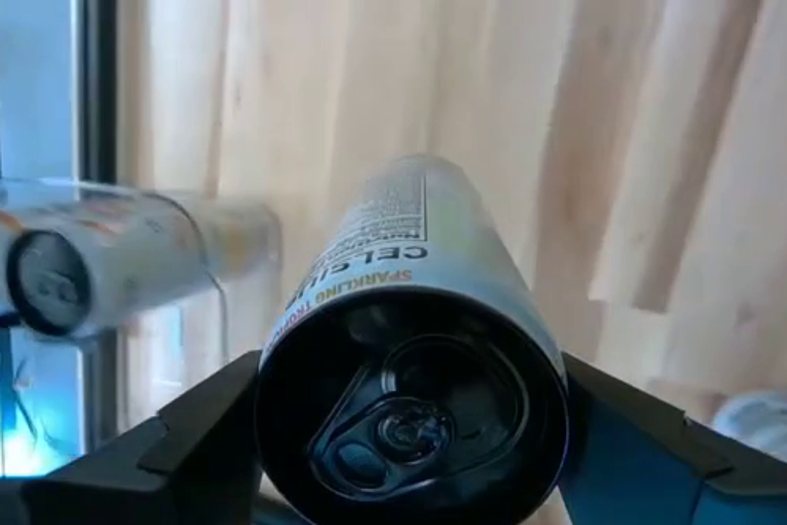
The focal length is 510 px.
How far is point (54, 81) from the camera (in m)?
0.41
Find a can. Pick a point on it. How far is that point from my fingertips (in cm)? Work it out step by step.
Where the fingertips would meet: at (412, 377), depth ≈ 11.0 cm
Can: at (412, 407), depth ≈ 8.2 cm
Forward = object depth − fingertip depth = 8.2 − 11.0 = -2.8 cm
Right of the fingertips ≈ -0.2 cm
Down from the fingertips ≈ 0.0 cm
Straight-line distance = √(forward² + right² + down²) = √((-2.8)² + (-0.2)² + 0.0²) = 2.8 cm
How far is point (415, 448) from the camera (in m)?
0.09
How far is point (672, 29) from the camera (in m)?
0.27
